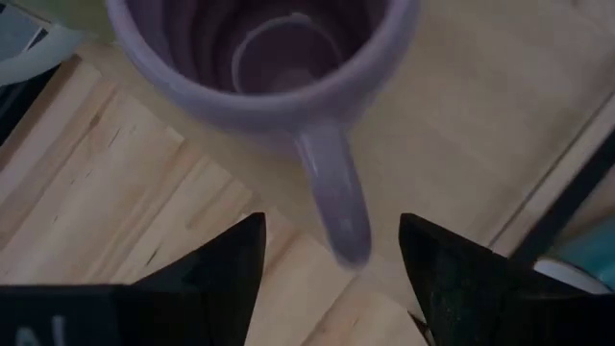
If we only count the gripper's forward direction, how far is the handle at pixel (52, 51) from the fingertips (cm)? A rough figure will do. Number only.
6
What direction, left or right, puts the gripper in line with the handle at pixel (52, 51)?
left
